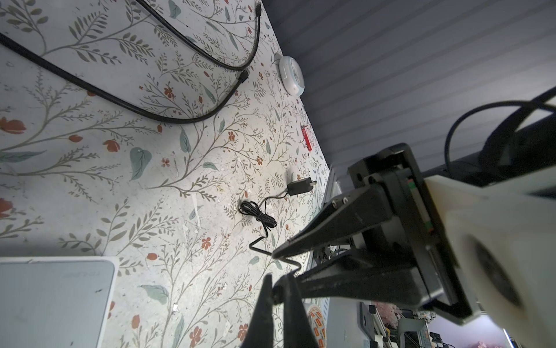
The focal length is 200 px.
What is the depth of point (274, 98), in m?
0.496
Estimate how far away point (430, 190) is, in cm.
11.9
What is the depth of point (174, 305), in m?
0.197
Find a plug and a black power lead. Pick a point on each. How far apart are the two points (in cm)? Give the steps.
Plug: at (300, 186), depth ≈ 43.9 cm
Black power lead: at (232, 68), depth ≈ 36.1 cm
Gap in the image plane ≈ 24.8 cm
Depth gap = 43.9 - 36.1 = 7.8 cm
Total distance = √(gap in the image plane² + depth gap²) = √(24.8² + 7.8²) = 26.0 cm
